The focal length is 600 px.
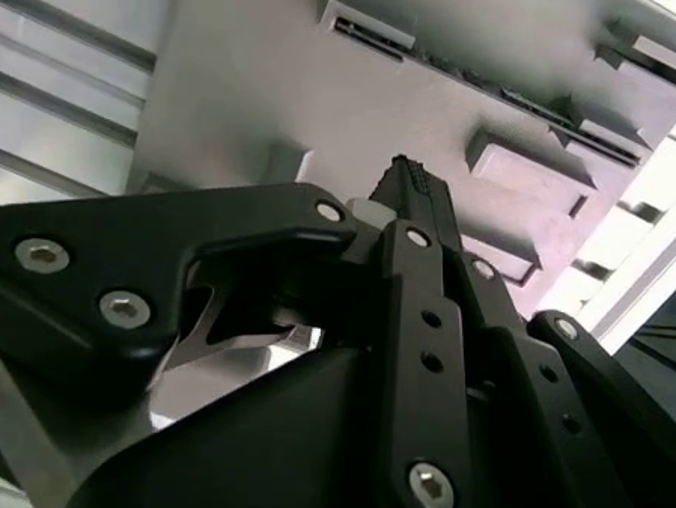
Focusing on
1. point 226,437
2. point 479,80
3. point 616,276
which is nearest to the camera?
point 226,437

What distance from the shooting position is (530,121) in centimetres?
25.7

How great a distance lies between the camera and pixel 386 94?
25.6cm

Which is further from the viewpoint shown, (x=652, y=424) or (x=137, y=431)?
(x=652, y=424)

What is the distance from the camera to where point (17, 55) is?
0.882 ft

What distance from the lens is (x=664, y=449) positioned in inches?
3.72

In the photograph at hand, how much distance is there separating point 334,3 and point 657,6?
131 millimetres

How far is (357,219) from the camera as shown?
13.5 cm

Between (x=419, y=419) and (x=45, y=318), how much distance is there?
4.6 centimetres

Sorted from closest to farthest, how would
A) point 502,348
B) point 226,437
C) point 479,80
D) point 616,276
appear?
1. point 226,437
2. point 502,348
3. point 479,80
4. point 616,276

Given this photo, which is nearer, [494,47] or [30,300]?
[30,300]

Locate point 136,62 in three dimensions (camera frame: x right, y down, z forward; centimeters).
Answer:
(-9.0, -8.5, 26.7)

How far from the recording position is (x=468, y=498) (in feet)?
0.219

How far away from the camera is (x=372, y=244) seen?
12.8 cm

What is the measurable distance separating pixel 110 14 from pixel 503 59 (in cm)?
16.8

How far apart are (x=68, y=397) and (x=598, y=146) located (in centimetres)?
22.0

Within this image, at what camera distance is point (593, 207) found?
27.7 centimetres

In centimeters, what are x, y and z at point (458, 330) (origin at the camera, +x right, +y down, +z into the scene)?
(2.0, 1.2, 9.7)

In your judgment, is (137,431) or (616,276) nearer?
(137,431)

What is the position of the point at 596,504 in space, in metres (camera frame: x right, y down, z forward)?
(0.032, 0.031, 0.072)

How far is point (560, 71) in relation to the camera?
244 millimetres

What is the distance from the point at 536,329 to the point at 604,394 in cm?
1.9
